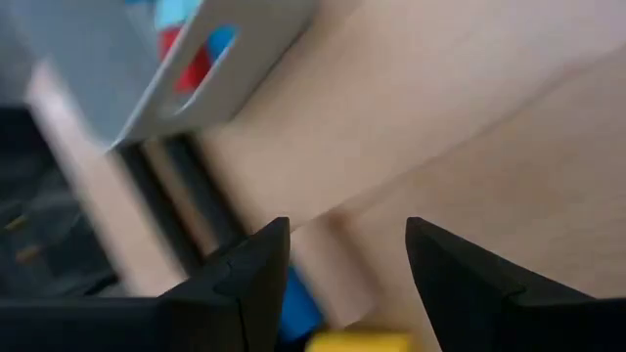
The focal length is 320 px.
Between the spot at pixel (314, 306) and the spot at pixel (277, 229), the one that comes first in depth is the spot at pixel (277, 229).
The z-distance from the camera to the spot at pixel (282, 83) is 20.5 cm.
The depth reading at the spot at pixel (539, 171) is 14.8 cm.
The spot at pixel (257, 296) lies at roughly 7.2 cm from the camera.
